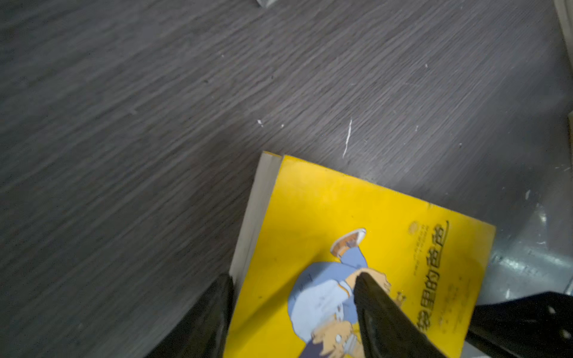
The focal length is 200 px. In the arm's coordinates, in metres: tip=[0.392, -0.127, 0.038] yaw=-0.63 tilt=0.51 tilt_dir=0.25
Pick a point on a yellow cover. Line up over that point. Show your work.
Yellow cover: pixel (424, 248)
Spot straight below the gripper: (290, 284)
Error right in the image ≈ 0.096 m
Error up in the image ≈ 0.001 m
Image right, in the arm's axes = (cos(yaw), sin(yaw)) = (cos(-0.63), sin(-0.63)) = (0.808, -0.589)
Image up, in the arm's axes = (-sin(yaw), cos(yaw)) = (0.589, 0.808)
Move = error right * image right + error up * image up = 0.096 * (0.808, -0.589) + 0.001 * (0.589, 0.808) = (0.078, -0.056) m
Target = tip + move = (0.392, -0.127) + (0.078, -0.056) = (0.470, -0.183) m
Length of the move = sqrt(0.078^2 + (-0.056)^2) = 0.096 m
Already lined up (within 0.02 m)? 0.096 >= 0.02, so no
